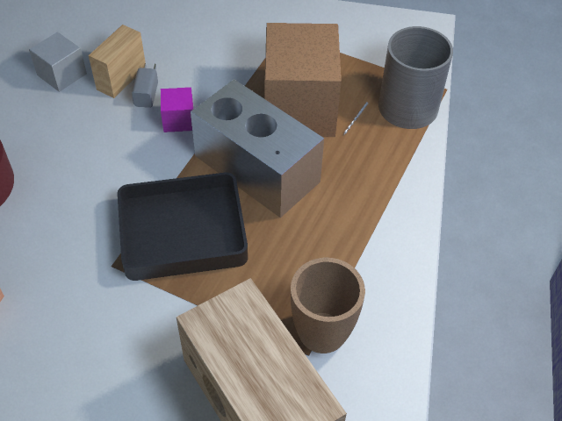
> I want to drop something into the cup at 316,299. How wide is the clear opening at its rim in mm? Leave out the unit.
58
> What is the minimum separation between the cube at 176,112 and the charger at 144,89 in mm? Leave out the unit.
13
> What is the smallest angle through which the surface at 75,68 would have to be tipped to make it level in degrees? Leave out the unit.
90
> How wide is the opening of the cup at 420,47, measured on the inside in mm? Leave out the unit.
67
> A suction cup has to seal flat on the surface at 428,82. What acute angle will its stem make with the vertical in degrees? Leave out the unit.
90
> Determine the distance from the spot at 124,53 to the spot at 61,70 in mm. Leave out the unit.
80
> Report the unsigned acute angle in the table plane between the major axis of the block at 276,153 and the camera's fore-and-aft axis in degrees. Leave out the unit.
50
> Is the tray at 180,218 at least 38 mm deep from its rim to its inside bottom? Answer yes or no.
no
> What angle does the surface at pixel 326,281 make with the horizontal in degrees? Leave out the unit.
85
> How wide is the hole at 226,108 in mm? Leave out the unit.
34
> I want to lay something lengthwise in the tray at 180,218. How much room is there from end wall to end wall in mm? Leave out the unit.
122
